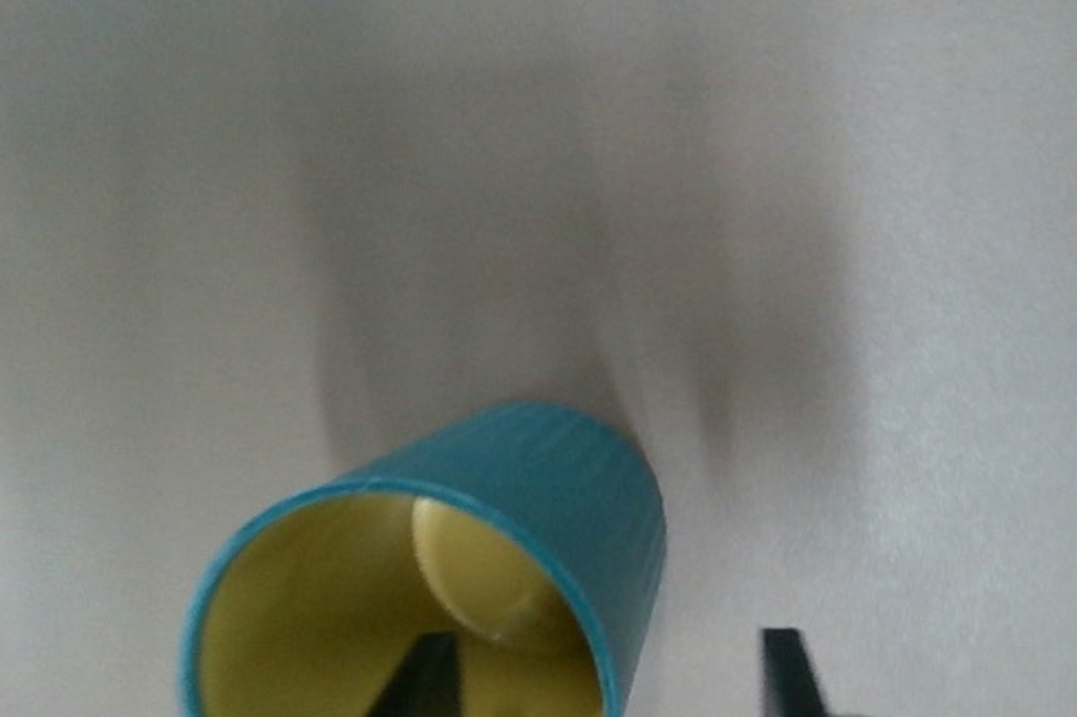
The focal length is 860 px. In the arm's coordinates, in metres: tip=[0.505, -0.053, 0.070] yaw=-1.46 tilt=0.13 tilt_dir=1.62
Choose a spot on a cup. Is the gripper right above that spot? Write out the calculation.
Cup: at (510, 530)
Spot straight below the gripper: (609, 669)
Gap right in the picture ≈ -0.009 m
Gap up in the picture ≈ 0.037 m
Picture right, in the arm's axes = (cos(yaw), sin(yaw)) = (cos(-1.46), sin(-1.46)) = (0.111, -0.994)
Picture up, in the arm's axes = (-sin(yaw), cos(yaw)) = (0.994, 0.111)
Move = gap right × picture right + gap up × picture up = -0.009 × (0.111, -0.994) + 0.037 × (0.994, 0.111) = (0.036, 0.013) m
New position = tip + move = (0.505, -0.053) + (0.036, 0.013) = (0.541, -0.040) m
Distance to move = √(0.036² + 0.013²) = 0.038 m
Lined up (within 0.02 m)? 0.038 ≥ 0.02, so no
